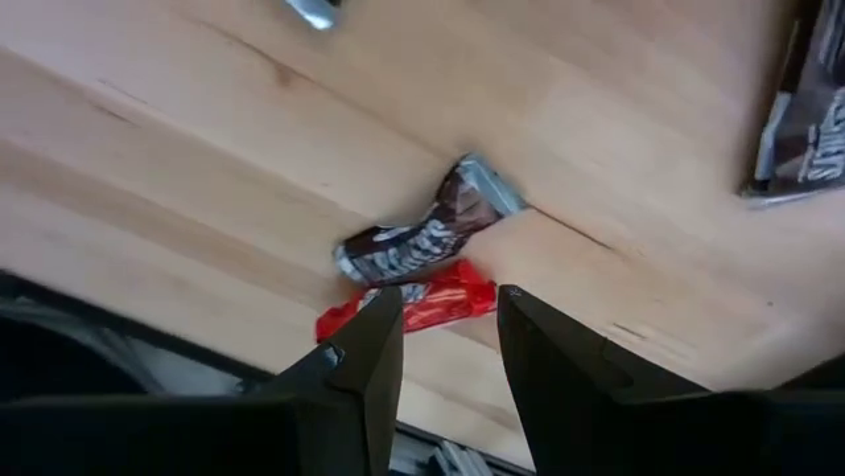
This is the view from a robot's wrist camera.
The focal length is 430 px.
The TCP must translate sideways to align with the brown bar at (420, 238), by 0.010 m left.
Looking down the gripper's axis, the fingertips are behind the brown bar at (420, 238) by 0.056 m.
